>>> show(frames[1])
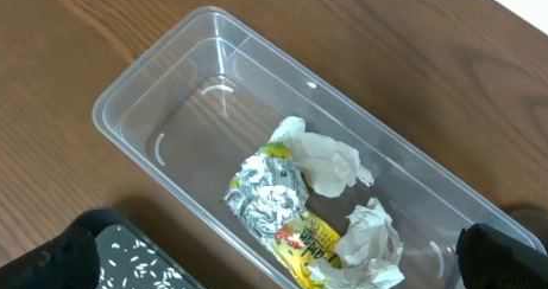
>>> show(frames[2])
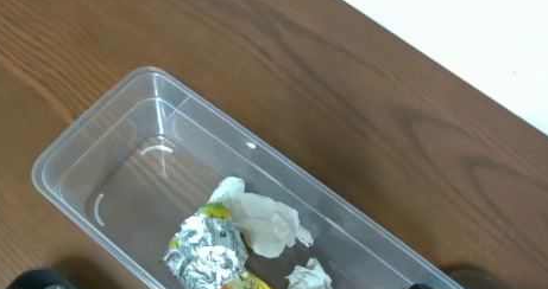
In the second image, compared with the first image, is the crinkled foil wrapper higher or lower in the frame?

Lower

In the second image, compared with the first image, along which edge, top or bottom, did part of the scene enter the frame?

Top

